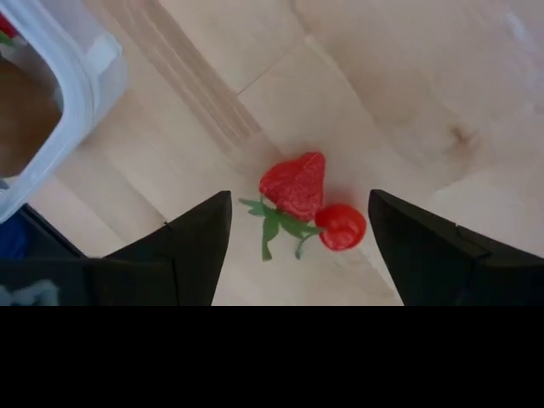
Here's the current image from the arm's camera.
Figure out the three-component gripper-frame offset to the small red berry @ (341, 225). Right 0.024 m, down 0.028 m and forward 0.025 m.
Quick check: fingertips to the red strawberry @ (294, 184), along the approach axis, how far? 0.021 m.
